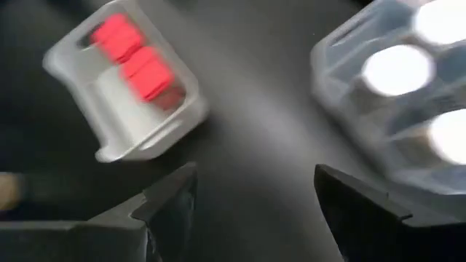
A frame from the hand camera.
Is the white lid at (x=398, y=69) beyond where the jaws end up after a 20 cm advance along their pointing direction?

No

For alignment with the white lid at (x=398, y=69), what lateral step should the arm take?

To line the gripper up with the white lid at (x=398, y=69), it needs to move 5.5 in right.

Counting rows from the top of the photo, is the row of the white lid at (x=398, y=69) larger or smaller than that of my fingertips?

The row number is smaller for the white lid at (x=398, y=69).

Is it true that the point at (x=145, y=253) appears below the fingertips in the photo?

Yes.

